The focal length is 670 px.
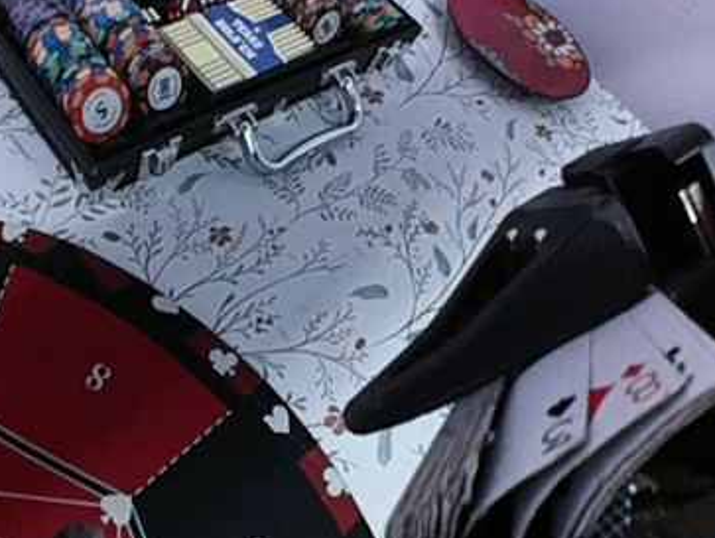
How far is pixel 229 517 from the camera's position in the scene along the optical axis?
0.298 meters

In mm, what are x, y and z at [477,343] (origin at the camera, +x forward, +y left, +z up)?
(142, -26, -16)

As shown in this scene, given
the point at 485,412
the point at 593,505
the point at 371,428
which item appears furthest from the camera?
the point at 371,428

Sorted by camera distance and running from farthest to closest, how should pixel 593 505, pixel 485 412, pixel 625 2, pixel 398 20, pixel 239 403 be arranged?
pixel 625 2
pixel 398 20
pixel 239 403
pixel 485 412
pixel 593 505

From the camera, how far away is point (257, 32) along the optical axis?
16.99 inches

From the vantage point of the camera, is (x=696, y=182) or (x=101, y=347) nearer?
(x=696, y=182)

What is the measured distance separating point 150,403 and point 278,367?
7.2 cm

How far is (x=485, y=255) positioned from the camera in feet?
0.582

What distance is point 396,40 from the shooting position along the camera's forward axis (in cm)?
48.4

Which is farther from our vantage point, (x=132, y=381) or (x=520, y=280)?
(x=132, y=381)

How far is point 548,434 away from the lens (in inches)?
3.98

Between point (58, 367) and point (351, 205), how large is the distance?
0.685 feet

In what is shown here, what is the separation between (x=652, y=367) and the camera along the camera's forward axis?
9.9 cm

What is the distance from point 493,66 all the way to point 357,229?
0.231 metres

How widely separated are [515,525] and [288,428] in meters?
0.250

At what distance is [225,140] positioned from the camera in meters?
0.410

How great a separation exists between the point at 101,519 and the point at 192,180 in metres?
0.201

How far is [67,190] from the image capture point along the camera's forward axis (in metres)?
0.349

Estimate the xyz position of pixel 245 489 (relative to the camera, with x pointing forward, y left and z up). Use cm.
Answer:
(30.9, 5.4, -10.6)

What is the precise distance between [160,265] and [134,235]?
0.074 ft

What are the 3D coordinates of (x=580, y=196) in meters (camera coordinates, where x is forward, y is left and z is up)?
(0.152, -0.053, 0.017)

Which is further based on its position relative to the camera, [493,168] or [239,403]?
[493,168]

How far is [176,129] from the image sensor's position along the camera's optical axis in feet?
1.165
